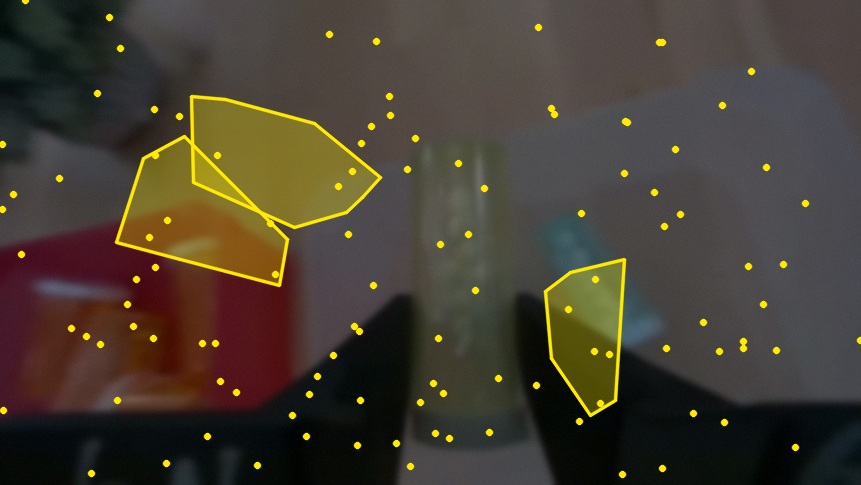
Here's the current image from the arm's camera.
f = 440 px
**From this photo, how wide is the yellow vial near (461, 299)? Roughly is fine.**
1 in.

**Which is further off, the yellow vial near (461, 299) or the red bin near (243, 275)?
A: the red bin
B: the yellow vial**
A

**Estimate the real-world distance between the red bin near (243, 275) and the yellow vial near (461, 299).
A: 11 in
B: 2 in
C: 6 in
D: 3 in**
C

